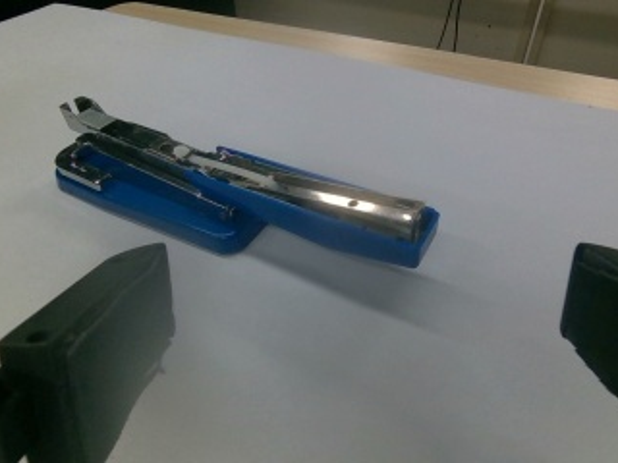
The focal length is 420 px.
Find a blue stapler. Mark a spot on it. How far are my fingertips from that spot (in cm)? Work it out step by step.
Where the fingertips would meet: at (360, 255), depth: about 11.2 cm
Blue stapler: at (203, 195), depth: about 19.8 cm
Ahead = object depth - fingertip depth = 19.8 - 11.2 = 8.6 cm
Right of the fingertips: about -6.7 cm
Down from the fingertips: about -2.3 cm
Distance = sqrt(ahead^2 + right^2 + down^2) = sqrt(8.6^2 + (-6.7)^2 + (-2.3)^2) = 11.1 cm
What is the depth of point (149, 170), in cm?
21.1
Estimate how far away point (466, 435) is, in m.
0.136
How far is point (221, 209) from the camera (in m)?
0.195
